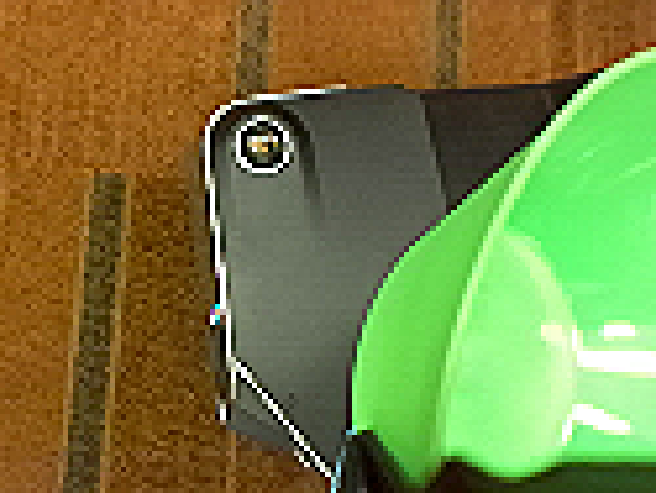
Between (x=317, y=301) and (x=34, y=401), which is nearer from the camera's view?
(x=317, y=301)

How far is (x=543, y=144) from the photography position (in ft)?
0.40

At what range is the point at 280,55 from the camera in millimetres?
765

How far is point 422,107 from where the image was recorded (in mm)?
498

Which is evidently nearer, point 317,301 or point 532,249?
point 532,249

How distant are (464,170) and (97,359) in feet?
1.82

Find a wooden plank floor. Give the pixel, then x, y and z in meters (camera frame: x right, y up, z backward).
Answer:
(18,264), at (-0.440, -0.026, -0.650)

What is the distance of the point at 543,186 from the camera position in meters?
0.17

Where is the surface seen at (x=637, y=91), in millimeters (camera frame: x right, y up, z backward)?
(90, 45, -144)

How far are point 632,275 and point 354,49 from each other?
0.71 metres

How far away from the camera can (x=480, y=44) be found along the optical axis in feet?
2.83

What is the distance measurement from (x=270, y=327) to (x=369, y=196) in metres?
0.16

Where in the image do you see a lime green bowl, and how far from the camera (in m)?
(595, 291), 0.180 m

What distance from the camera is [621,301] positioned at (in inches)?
7.04

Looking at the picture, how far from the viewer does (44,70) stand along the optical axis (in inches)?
26.65

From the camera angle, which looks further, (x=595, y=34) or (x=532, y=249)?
(x=595, y=34)

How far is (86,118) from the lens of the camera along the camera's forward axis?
2.247 ft

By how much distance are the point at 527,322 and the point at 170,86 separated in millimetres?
681

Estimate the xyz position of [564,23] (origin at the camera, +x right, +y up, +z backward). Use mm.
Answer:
(435, 413, -908)
